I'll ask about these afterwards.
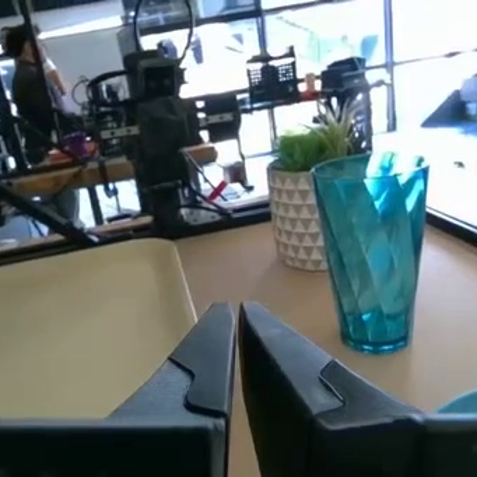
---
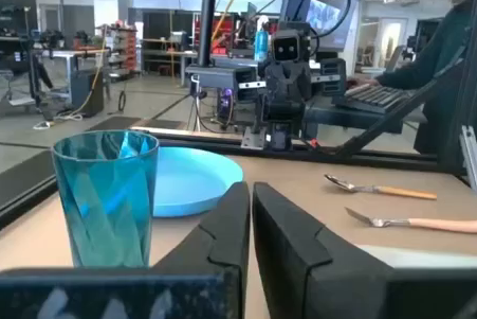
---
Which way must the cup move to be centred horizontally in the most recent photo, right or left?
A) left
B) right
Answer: B) right
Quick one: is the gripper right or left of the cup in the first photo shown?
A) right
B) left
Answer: B) left
